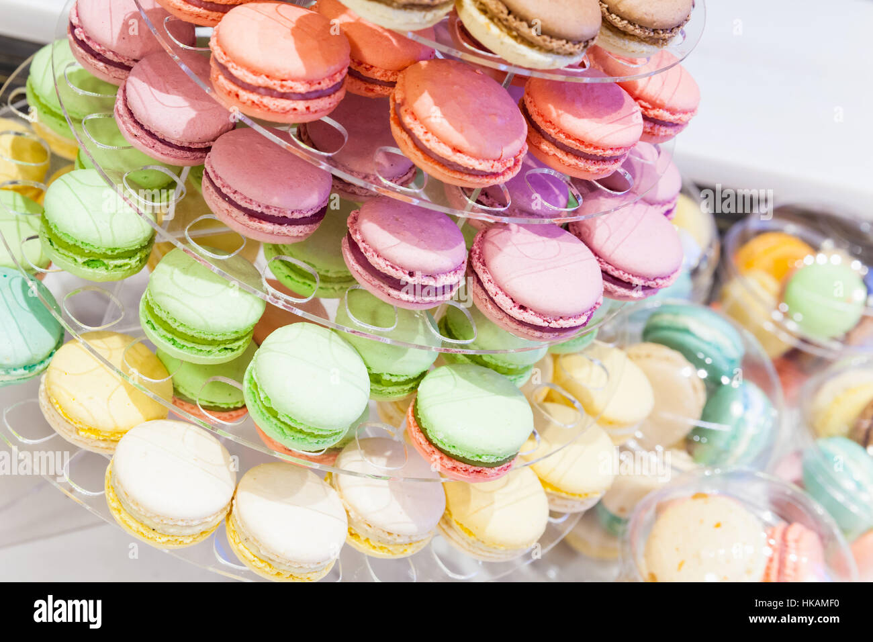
Which object, the surface at (354, 525) or the pink macaron at pixel (457, 124), has more distance to the camera?
A) the surface at (354, 525) B) the pink macaron at pixel (457, 124)
A)
So how far is the purple macaron at pixel (264, 187) from the pastel blue macaron at pixel (698, 340)?
A) 114 millimetres B) 77 millimetres C) 169 millimetres D) 251 millimetres
D)
Need depth of the coral pink macaron at pixel (533, 281) from the camera.
A) 814 millimetres B) 384 millimetres C) 182 millimetres
B)
What's the distance to the pastel blue macaron at pixel (698, 340) from the camera position?
A) 546 millimetres B) 1074 millimetres
A)
Is the purple macaron at pixel (264, 187) in excess of 290 millimetres from the lens?
A) No B) Yes
B)
How far off is the green macaron at pixel (305, 387) from whoever took this picture?
A) 383 millimetres B) 186 millimetres C) 786 millimetres D) 1617 millimetres
A)
What's the as-the-crow-flies distance from the coral pink macaron at pixel (533, 281) to the green macaron at pixel (305, 387)?
A) 52 millimetres B) 126 millimetres C) 81 millimetres
C)
Does the cream colored macaron at pixel (169, 484) appear deeper in the image than the surface at (867, 418)?
A) No B) Yes
A)
